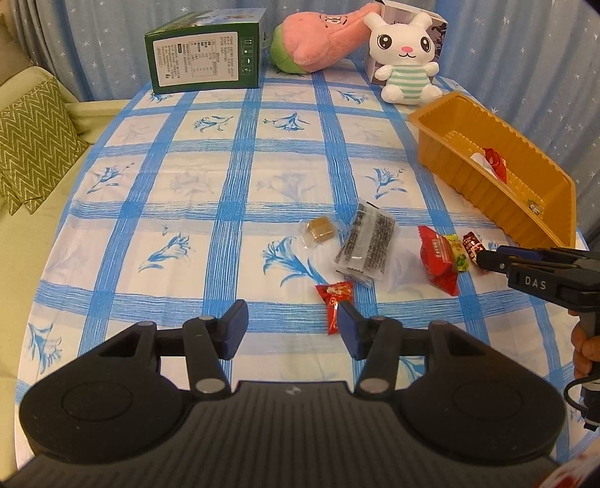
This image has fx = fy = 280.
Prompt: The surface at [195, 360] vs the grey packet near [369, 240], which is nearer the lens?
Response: The surface at [195, 360] sits closer.

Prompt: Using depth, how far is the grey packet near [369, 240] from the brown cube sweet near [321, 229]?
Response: Best guess: 4.7 cm.

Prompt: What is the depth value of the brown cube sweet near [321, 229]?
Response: About 26.0 cm.

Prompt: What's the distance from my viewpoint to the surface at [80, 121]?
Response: It's 81.0 cm away.

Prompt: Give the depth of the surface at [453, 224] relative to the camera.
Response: 29.0 cm.

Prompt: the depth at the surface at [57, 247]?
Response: About 23.1 cm from the camera.

